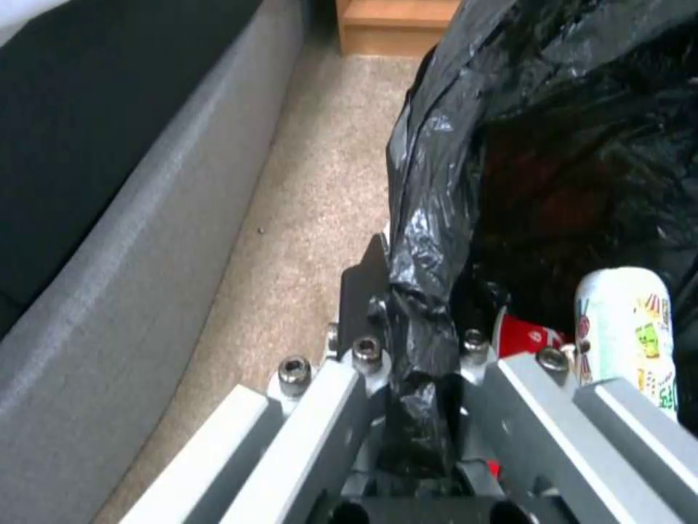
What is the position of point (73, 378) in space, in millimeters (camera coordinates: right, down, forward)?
(-245, 80, 314)

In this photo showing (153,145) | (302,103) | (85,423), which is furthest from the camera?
(302,103)

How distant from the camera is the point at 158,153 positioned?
0.40 metres

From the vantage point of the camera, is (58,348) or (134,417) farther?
(134,417)

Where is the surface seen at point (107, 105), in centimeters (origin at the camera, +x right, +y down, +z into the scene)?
(-22.5, -10.8, 33.0)

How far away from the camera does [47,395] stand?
29.6cm

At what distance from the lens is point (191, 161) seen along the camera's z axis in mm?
426

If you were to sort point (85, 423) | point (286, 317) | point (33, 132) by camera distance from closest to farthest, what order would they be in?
point (33, 132) → point (85, 423) → point (286, 317)

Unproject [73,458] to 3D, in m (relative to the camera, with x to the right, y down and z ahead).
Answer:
(-0.262, 0.144, 0.335)

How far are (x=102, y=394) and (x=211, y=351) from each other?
14.5cm

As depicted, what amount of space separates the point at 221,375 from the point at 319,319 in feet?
0.45

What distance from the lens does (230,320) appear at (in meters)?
0.50

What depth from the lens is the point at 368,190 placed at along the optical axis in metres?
0.60

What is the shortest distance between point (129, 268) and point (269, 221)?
25.8cm

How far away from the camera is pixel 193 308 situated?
46.6 cm

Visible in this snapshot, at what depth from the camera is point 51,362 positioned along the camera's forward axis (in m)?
0.29

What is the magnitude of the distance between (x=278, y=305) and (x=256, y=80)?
0.28 metres

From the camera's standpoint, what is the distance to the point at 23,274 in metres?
0.29

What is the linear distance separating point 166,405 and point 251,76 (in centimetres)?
38.4

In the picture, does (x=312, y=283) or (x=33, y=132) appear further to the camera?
(x=312, y=283)

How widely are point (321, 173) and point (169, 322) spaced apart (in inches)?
12.56

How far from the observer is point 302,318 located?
0.48m

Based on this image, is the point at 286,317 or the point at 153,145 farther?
the point at 286,317
